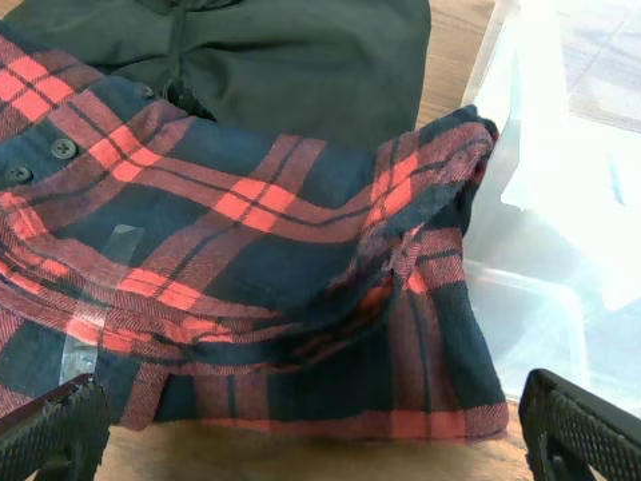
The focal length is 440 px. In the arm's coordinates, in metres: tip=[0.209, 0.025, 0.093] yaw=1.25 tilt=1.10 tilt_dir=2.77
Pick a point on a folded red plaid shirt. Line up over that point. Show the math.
Folded red plaid shirt: at (183, 254)
Spot straight below the gripper: (273, 472)
Error right in the image ≈ -0.045 m
Error up in the image ≈ 0.077 m
Image right, in the arm's axes = (cos(yaw), sin(yaw)) = (cos(1.25), sin(1.25)) = (0.315, 0.949)
Image up, in the arm's axes = (-sin(yaw), cos(yaw)) = (-0.949, 0.315)
Move = error right * image right + error up * image up = -0.045 * (0.315, 0.949) + 0.077 * (-0.949, 0.315) = (-0.087, -0.018) m
Target = tip + move = (0.209, 0.025) + (-0.087, -0.018) = (0.122, 0.007) m
Length of the move = sqrt((-0.087)^2 + (-0.018)^2) = 0.089 m
Lined up before the move (within 0.02 m)? 0.089 >= 0.02, so no
